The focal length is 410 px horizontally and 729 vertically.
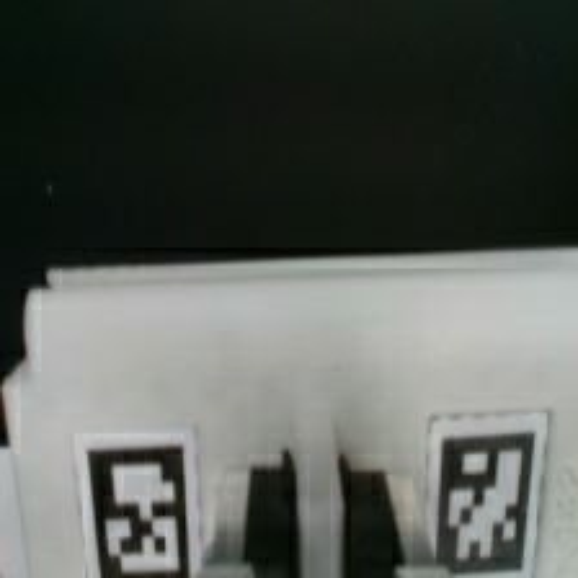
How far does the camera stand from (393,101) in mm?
139

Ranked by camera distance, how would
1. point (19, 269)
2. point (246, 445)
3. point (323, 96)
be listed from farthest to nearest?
point (19, 269) > point (323, 96) > point (246, 445)

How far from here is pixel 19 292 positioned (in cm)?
17.9

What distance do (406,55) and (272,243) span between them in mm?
59

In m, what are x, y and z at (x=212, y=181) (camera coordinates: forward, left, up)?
(0.154, 0.030, 0.022)

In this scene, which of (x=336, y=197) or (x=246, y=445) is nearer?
(x=246, y=445)

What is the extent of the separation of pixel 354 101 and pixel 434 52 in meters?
0.027

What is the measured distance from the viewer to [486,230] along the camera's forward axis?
140 millimetres

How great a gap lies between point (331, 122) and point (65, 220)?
111mm

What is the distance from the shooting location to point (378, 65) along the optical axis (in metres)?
0.138

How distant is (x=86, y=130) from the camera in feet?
0.528

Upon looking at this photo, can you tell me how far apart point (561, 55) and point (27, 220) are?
20.2 cm

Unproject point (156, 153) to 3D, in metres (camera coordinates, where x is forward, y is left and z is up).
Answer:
(0.157, 0.053, 0.028)

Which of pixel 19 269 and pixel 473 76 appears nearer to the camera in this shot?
pixel 473 76

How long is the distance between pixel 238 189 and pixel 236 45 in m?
0.029

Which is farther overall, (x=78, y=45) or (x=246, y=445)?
(x=78, y=45)

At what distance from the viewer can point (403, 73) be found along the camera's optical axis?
0.137 meters

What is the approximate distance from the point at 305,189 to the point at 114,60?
78 millimetres

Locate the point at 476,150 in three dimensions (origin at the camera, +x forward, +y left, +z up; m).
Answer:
(0.137, -0.061, 0.025)

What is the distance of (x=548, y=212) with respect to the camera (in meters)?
0.136

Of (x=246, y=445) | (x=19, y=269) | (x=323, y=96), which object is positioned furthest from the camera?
(x=19, y=269)

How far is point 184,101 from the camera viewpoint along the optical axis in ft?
0.498

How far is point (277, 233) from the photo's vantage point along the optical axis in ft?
0.498
